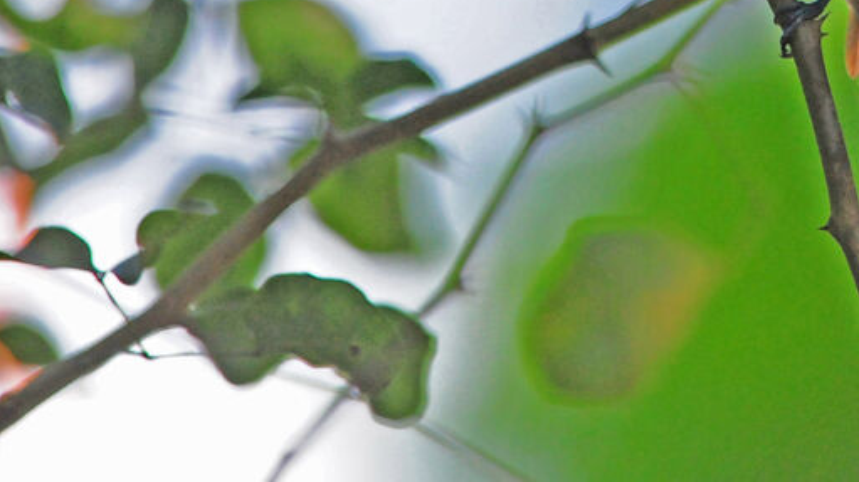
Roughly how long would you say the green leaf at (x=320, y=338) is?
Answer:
4.4 cm
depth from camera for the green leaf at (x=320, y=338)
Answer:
50.2 cm
